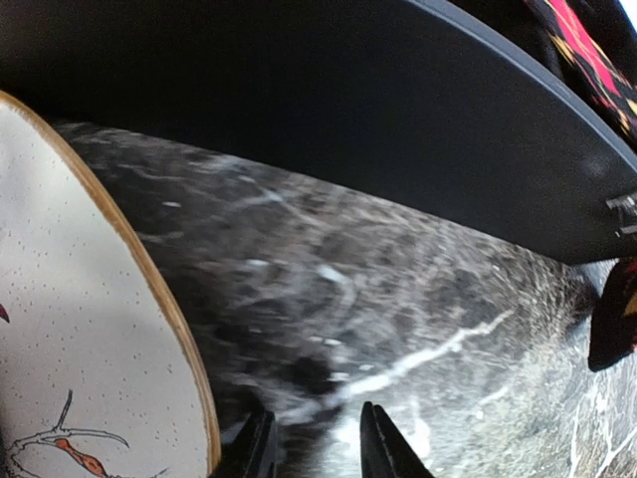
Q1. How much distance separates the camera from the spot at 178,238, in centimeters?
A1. 9.7 cm

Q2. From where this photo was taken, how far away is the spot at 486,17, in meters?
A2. 0.102 m

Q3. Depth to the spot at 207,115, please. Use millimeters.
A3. 82 mm

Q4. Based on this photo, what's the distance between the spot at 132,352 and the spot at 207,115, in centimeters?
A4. 6.0 cm

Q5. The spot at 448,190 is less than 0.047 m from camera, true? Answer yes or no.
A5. No

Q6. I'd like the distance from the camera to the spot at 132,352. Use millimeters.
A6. 64 mm

